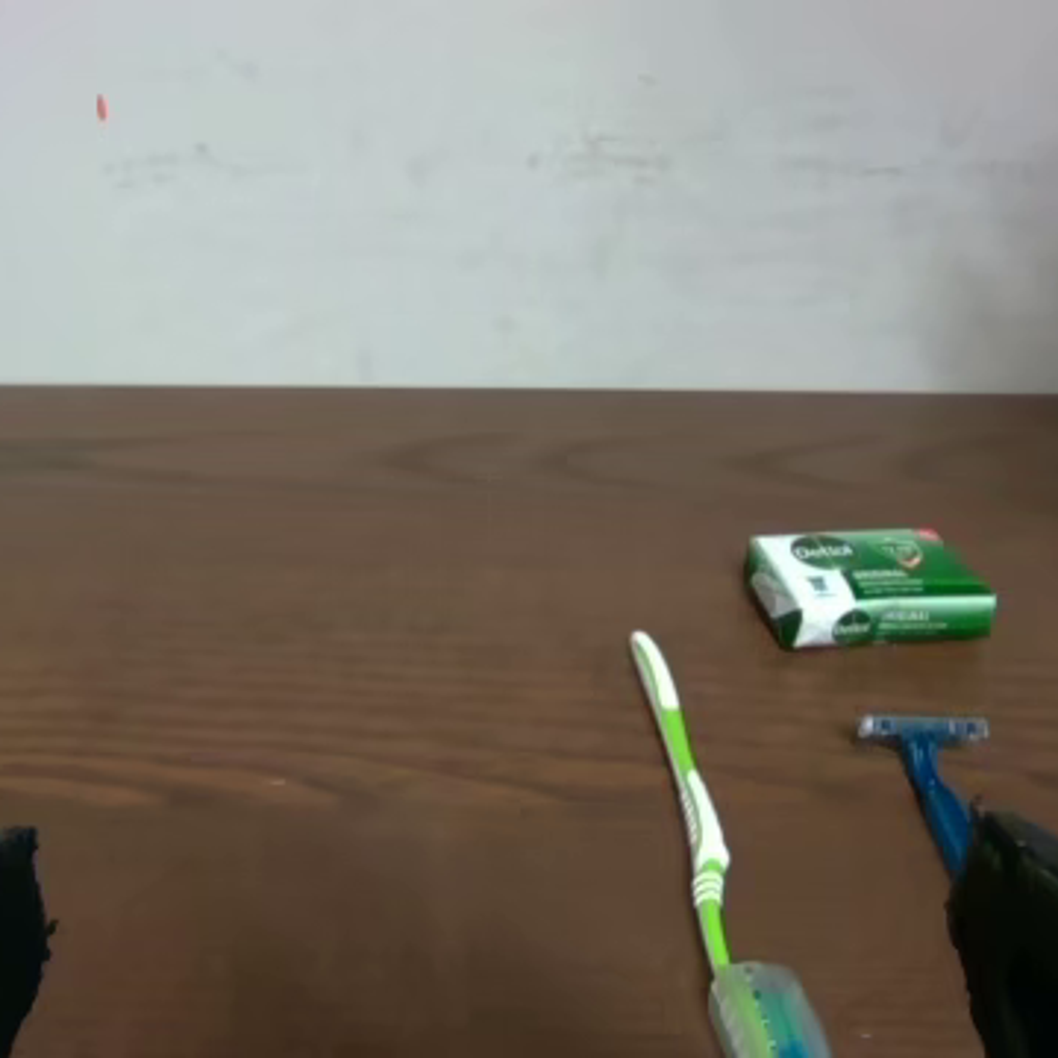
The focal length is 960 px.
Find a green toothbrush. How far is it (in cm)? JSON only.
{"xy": [762, 997], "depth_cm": 24.9}
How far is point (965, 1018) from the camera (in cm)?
25.7
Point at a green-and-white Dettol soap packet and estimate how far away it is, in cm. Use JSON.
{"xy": [874, 586], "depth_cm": 38.5}
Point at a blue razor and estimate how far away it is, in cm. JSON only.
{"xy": [921, 736], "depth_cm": 33.9}
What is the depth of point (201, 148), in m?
0.534
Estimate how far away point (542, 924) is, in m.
0.280
